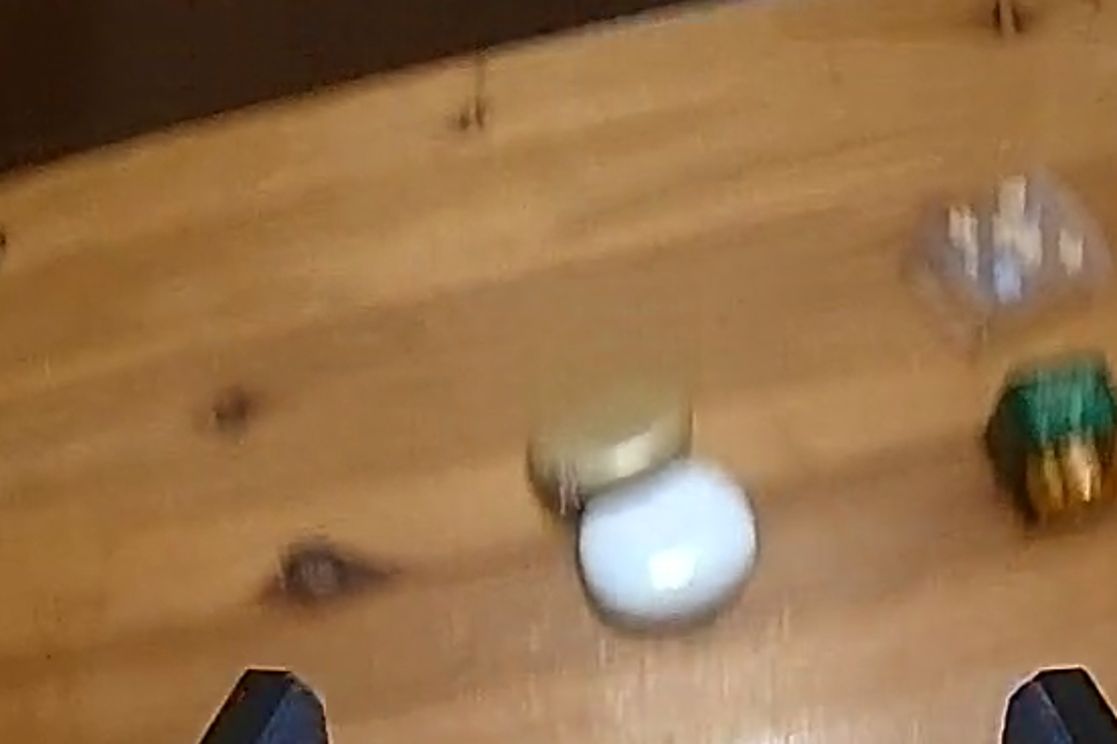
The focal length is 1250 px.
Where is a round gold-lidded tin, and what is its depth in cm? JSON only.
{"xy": [606, 443], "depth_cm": 37.0}
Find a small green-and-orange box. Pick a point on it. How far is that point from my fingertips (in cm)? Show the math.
Where the fingertips would meet: at (653, 698), depth ≈ 13.1 cm
Small green-and-orange box: at (1051, 433), depth ≈ 36.7 cm
Forward = object depth - fingertip depth = 36.7 - 13.1 = 23.6 cm
Right of the fingertips ≈ 12.1 cm
Down from the fingertips ≈ -1.7 cm
Distance = √(forward² + right² + down²) = √(23.6² + 12.1² + (-1.7)²) = 26.6 cm
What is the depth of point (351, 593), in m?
0.38
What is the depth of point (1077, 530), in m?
0.39
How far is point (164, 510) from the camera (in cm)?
39.3
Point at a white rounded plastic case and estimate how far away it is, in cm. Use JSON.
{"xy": [666, 554], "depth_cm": 36.4}
